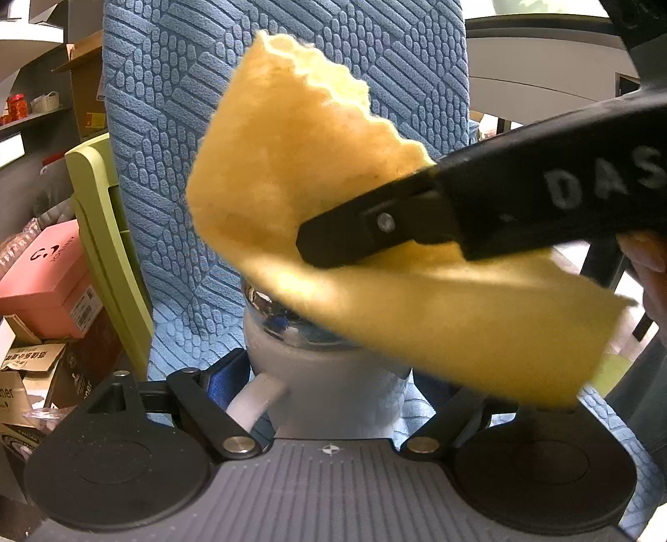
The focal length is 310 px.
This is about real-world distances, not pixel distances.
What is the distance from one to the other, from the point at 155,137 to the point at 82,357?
50.3 centimetres

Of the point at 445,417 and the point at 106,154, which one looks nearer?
the point at 445,417

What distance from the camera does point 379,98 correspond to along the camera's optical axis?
246 millimetres

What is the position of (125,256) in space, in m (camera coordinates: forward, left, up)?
(0.360, 0.280, 0.032)

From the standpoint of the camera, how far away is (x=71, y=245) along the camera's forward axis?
18.96 inches

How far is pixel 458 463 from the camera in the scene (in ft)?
0.17

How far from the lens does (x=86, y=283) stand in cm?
45.9

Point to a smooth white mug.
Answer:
[329, 388]

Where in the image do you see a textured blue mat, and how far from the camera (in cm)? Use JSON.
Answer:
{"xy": [175, 125], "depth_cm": 20.7}

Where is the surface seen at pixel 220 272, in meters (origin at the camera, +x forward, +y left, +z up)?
(0.260, 0.095, 0.006)

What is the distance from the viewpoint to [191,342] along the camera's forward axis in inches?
10.07

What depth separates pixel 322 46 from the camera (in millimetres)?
211

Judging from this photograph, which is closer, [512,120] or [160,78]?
[160,78]

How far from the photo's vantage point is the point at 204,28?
0.563ft

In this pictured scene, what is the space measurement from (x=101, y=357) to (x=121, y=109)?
1.786ft

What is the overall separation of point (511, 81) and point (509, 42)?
70mm

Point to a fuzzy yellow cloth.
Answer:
[292, 175]

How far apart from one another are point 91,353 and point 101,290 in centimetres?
18.1

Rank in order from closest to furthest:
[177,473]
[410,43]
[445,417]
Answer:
[177,473]
[445,417]
[410,43]

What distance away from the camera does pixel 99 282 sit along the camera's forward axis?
392mm
